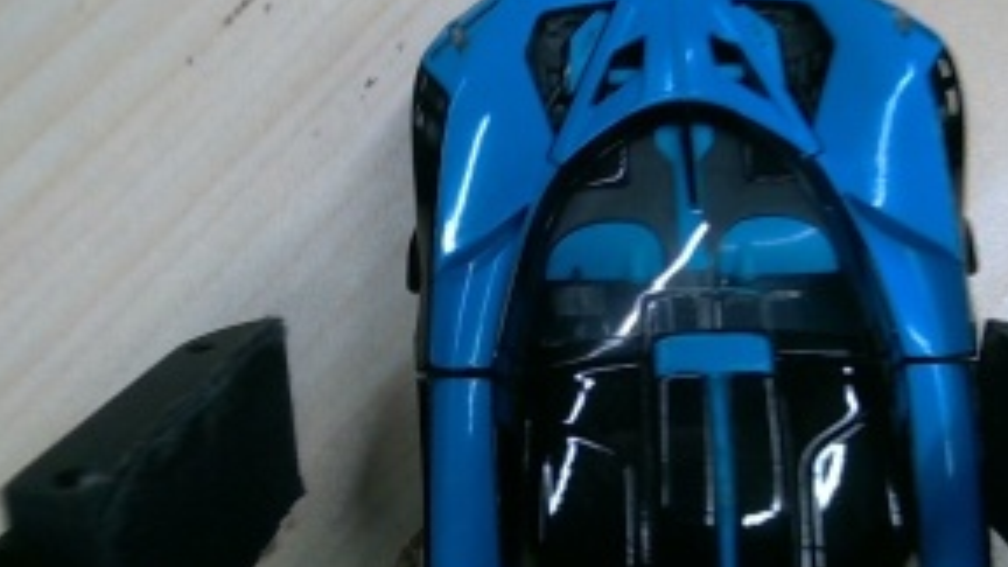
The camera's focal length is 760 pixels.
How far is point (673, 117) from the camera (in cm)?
8.3
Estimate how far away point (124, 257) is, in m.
0.12
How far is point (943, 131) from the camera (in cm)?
8.4
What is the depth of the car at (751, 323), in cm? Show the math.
Real size ≈ 5.8 cm
Opposite edges: (417, 340), (970, 313)
Apparent size = √((970 - 417)² + (340 - 313)²) = 554 px
Distance = focal length · real size / apparent size = 760 · 5.8 / 554 = 8.0 cm
